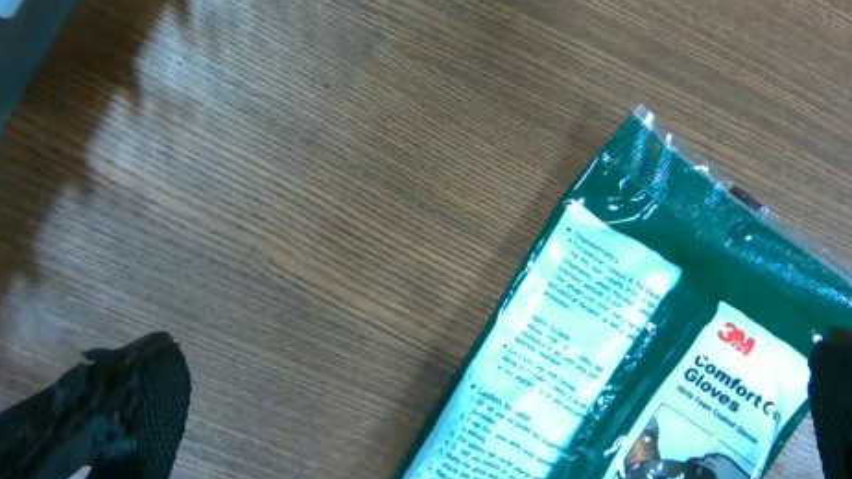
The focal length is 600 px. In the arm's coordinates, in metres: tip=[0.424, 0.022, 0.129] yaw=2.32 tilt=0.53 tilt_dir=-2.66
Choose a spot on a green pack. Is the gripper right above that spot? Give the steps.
Green pack: pixel (631, 382)
Where the gripper would land: (442, 260)
Offset right in the image ≈ 0.074 m
Offset up in the image ≈ -0.047 m
Image right, in the arm's axes = (cos(yaw), sin(yaw)) = (cos(2.32), sin(2.32)) = (-0.681, 0.732)
Image up, in the arm's axes = (-sin(yaw), cos(yaw)) = (-0.732, -0.681)
Move = offset right * image right + offset up * image up = 0.074 * (-0.681, 0.732) + (-0.047) * (-0.732, -0.681) = (-0.016, 0.086) m
Goal = tip + move = (0.424, 0.022) + (-0.016, 0.086) = (0.408, 0.108) m
Distance to move = sqrt((-0.016)^2 + 0.086^2) = 0.087 m
Lined up (within 0.02 m)? 0.087 >= 0.02, so no
